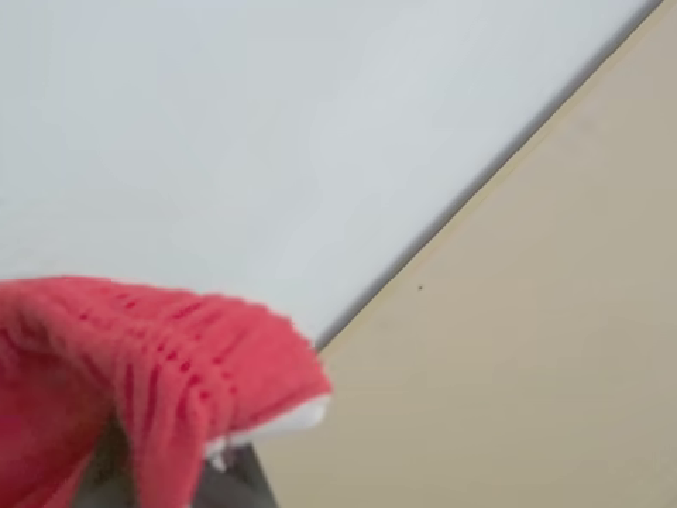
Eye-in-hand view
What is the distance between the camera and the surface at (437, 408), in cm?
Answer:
63.7 cm
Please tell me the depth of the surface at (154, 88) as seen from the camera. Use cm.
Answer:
48.8 cm
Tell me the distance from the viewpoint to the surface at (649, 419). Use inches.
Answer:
23.4 in
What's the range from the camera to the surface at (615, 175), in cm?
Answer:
67.5 cm
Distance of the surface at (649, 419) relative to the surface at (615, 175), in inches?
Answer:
8.4 in
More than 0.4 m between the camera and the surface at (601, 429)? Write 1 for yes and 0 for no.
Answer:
1
